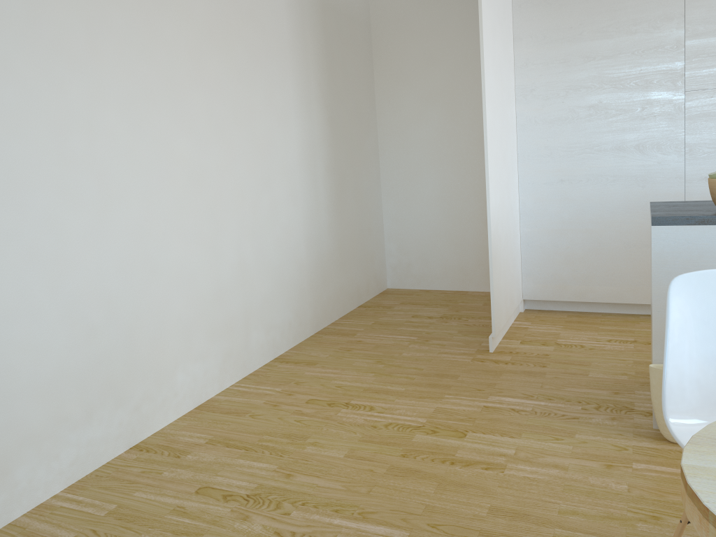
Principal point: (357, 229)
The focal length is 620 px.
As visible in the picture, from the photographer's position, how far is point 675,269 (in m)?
2.62

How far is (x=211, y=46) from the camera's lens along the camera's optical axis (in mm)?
3485

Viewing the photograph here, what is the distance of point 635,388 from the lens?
3.19 meters

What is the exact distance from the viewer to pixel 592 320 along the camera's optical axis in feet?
14.4

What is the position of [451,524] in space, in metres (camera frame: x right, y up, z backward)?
(0.33, -1.03, -2.16)

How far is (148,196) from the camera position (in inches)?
119

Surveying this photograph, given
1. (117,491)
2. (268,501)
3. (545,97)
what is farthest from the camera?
(545,97)

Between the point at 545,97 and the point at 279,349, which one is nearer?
the point at 279,349

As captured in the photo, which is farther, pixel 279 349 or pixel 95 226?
pixel 279 349

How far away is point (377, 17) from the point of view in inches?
217

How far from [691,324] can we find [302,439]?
5.85 ft

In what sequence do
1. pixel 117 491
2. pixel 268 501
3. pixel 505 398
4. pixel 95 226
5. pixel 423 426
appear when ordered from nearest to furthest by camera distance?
pixel 268 501
pixel 117 491
pixel 95 226
pixel 423 426
pixel 505 398

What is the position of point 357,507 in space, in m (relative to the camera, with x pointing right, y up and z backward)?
(0.00, -1.03, -2.30)

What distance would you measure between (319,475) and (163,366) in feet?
3.45

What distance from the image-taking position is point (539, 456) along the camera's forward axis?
2.57 metres

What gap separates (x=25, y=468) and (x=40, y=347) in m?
0.47

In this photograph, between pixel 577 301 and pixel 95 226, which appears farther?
pixel 577 301

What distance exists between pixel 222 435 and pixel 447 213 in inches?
123

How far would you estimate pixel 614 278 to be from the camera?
4.43 meters

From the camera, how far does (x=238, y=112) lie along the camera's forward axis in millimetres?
3709

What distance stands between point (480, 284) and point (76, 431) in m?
3.65

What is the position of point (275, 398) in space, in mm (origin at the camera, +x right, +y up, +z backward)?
(-452, -925, -3379)

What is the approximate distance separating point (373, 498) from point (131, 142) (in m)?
1.92
